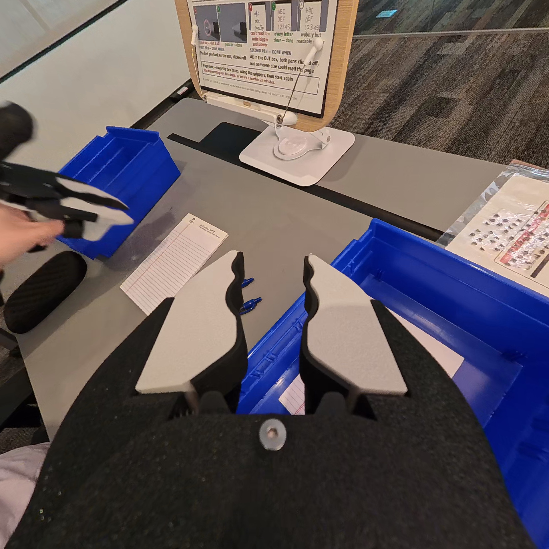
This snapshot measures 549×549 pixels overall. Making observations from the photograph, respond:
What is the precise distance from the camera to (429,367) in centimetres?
6.7

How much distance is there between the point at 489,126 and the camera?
1.293m

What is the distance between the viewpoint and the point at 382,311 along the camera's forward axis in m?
0.086

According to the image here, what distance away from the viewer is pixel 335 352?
7.1 cm

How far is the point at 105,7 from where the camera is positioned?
2030mm

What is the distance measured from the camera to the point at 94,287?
47.6cm

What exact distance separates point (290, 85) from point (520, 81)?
2.031m

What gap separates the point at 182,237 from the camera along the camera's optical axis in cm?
47.3

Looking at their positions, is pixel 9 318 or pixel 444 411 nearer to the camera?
pixel 444 411

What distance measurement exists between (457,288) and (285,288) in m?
0.212

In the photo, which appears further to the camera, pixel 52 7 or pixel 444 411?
pixel 52 7

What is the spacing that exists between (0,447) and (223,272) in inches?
78.44

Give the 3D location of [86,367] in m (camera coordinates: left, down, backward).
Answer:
(0.320, 0.157, -0.391)

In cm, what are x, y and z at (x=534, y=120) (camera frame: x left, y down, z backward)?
(-139.4, -82.6, -123.6)

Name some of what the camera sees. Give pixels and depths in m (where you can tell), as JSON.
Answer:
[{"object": "blue bin", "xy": [124, 166]}, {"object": "pens", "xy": [248, 282]}, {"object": "notepad", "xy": [175, 261], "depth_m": 0.449}, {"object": "white stand", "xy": [297, 154], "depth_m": 0.487}, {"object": "plastic-wrapped sheet", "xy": [511, 231], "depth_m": 0.311}, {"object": "chair armrest", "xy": [44, 291], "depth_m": 0.481}]

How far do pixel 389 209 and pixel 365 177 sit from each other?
0.087m

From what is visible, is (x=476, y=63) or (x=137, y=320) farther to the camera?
(x=476, y=63)

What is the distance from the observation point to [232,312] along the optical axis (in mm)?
87
